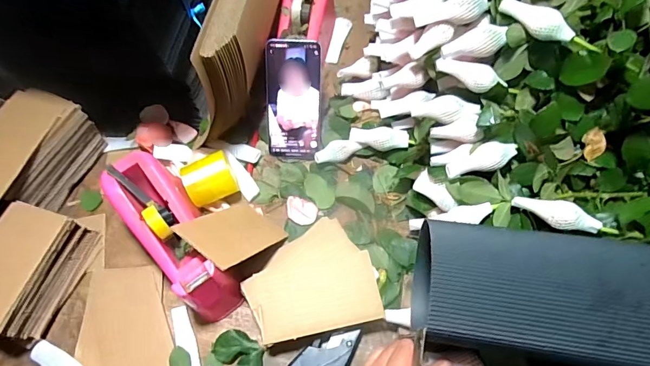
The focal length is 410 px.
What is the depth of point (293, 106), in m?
0.566
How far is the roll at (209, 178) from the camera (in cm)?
54.8
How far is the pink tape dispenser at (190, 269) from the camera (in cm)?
49.2
